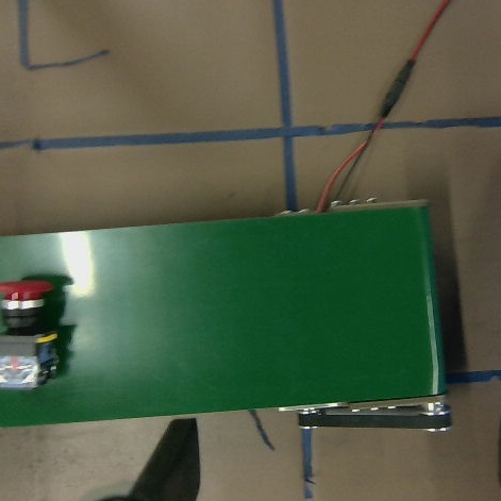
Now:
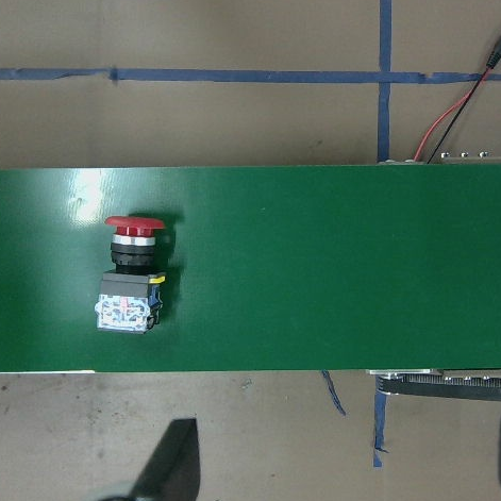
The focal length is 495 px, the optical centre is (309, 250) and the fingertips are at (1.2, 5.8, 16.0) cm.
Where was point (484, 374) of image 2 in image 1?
[389, 404]
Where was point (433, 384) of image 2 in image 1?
[349, 415]
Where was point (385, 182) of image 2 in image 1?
[277, 233]
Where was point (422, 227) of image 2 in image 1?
[316, 271]
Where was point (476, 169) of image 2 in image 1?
[363, 215]
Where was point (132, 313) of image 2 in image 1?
[22, 371]
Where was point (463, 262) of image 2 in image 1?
[357, 301]
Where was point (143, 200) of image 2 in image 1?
[34, 265]
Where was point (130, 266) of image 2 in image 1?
[19, 328]
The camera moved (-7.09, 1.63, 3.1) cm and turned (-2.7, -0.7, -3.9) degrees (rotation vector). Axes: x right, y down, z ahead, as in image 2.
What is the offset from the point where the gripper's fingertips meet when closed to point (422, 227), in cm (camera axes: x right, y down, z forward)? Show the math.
Same point in image 1: (316, 271)
Lens distortion: small
With the camera's turn undone = (316, 271) rotated by (2.7, 0.7, 3.9) degrees = (321, 248)
Parallax in x = 321 - 422 = -101 px
Pixels from centre = 321 - 309 = 12 px
Depth = (focal length * move right - pixels from centre * move ahead) / parallax = (495 * (-7.09) - 12 * 3.1) / (-101) = (-3509.55 - 37.2) / (-101) = -3546.75 / (-101) = 35.1 cm
Right of the camera = (x - centre x) * depth / focal length = (422 - 309) * 35.1 / 495 = 8.0 cm
Down from the camera = (y - centre y) * depth / focal length = (227 - 250) * 35.1 / 495 = -1.6 cm
Offset = (right, down, depth) - fingertips = (8.0, -1.6, 35.1) - (1.2, 5.8, 16.0) = (6.8, -7.4, 19.1) cm
Is that point where the fingertips would close? no
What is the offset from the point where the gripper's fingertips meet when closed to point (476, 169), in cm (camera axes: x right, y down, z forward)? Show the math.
Same point in image 1: (363, 215)
Lens distortion: small
With the camera's turn undone = (363, 215) rotated by (2.7, 0.7, 3.9) degrees = (372, 195)
Parallax in x = 372 - 476 = -104 px
Pixels from centre = 372 - 309 = 63 px
Depth = (focal length * move right - pixels from centre * move ahead) / parallax = (495 * (-7.09) - 63 * 3.1) / (-104) = (-3509.55 - 195.3) / (-104) = -3704.85 / (-104) = 35.6 cm
Right of the camera = (x - centre x) * depth / focal length = (476 - 309) * 35.6 / 495 = 12.0 cm
Down from the camera = (y - centre y) * depth / focal length = (169 - 250) * 35.6 / 495 = -5.8 cm
Offset = (right, down, depth) - fingertips = (12.0, -5.8, 35.6) - (1.2, 5.8, 16.0) = (10.8, -11.6, 19.6) cm
Is that point where the fingertips would close? no
